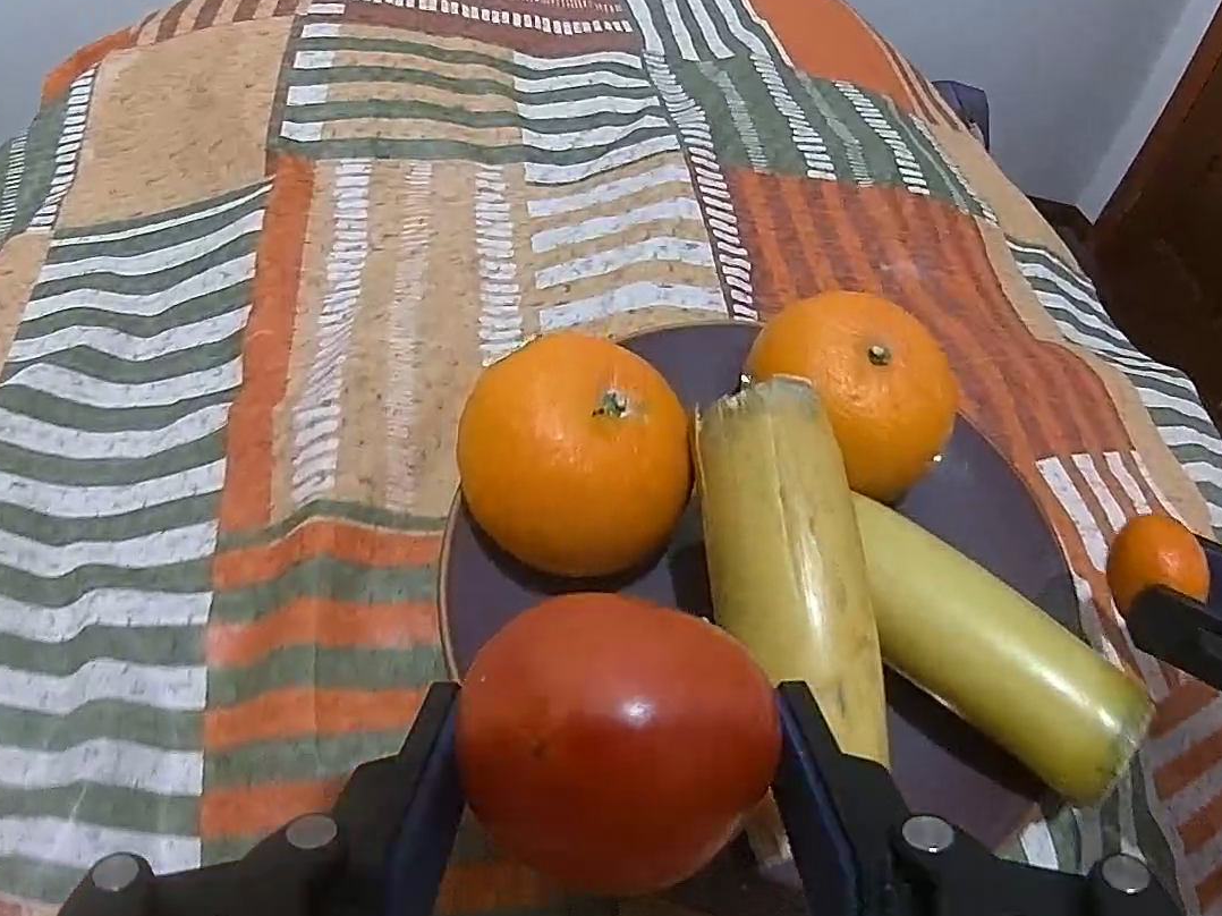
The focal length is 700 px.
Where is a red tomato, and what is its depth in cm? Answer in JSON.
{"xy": [618, 729], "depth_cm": 9.3}
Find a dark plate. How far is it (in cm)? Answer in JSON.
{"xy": [970, 499], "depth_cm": 21.7}
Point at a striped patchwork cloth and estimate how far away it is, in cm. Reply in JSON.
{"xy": [101, 581], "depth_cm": 17.1}
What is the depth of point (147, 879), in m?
0.061
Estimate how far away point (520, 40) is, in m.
0.328
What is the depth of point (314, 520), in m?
0.181
